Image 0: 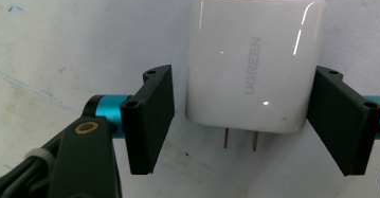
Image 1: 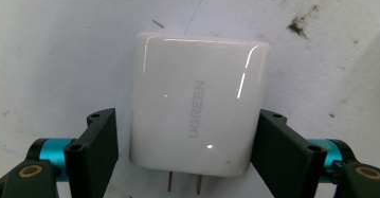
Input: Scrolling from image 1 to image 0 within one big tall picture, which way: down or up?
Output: down
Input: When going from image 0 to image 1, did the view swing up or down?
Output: up
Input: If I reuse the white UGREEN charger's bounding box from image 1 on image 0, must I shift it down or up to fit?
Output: up
